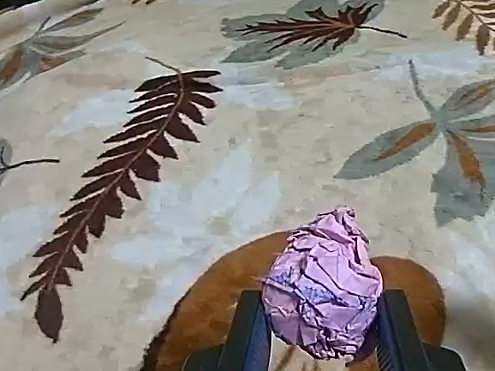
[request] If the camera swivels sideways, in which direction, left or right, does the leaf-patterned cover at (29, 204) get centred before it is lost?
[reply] left
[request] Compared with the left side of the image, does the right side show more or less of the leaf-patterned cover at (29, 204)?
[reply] less
